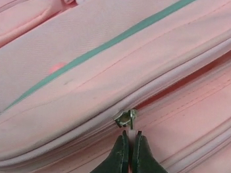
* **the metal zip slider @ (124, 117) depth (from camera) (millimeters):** 151
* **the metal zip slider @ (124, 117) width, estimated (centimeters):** 1.1
